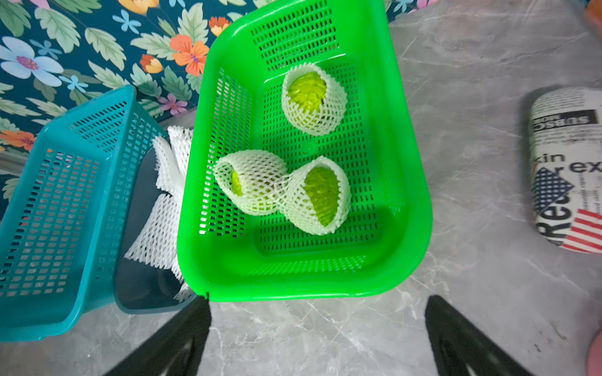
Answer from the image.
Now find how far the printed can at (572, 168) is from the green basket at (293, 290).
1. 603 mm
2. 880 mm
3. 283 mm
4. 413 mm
3. 283 mm
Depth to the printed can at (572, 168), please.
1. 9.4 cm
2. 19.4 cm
2. 19.4 cm
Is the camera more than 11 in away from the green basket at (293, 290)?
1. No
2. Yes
1. No
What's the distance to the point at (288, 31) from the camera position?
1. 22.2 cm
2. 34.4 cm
2. 34.4 cm
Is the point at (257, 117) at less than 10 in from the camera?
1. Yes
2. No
2. No
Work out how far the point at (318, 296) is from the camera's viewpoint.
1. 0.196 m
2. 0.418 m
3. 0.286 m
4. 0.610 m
1. 0.196 m
